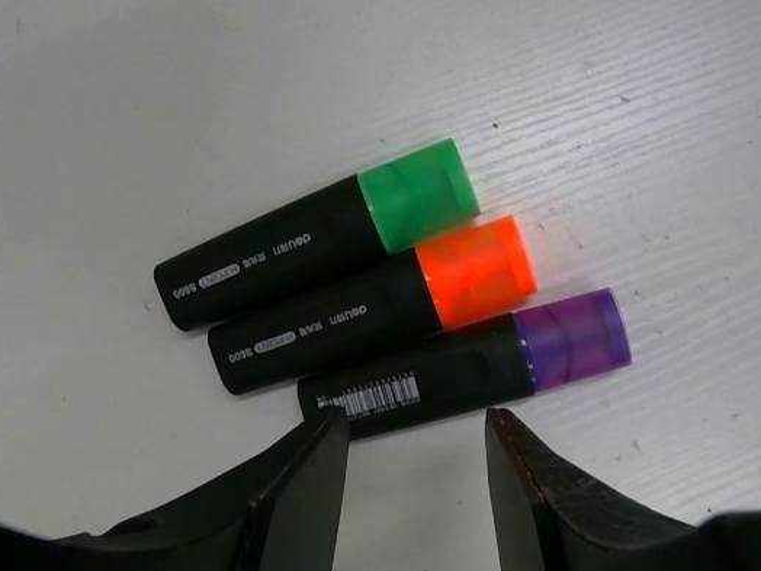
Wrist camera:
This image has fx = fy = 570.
> To bring the green-ended marker at x=317, y=252 to the purple-ended marker at x=462, y=366, should the robot move it toward the left or the right side of the image?
right
> Say whether the orange-ended marker at x=368, y=308 is more than 30 mm off the line the gripper points along. Reply YES or NO.
NO
> Looking at the frame, which way is the green-ended marker at x=317, y=252 from the purple-ended marker at x=462, y=366, up or down?
up
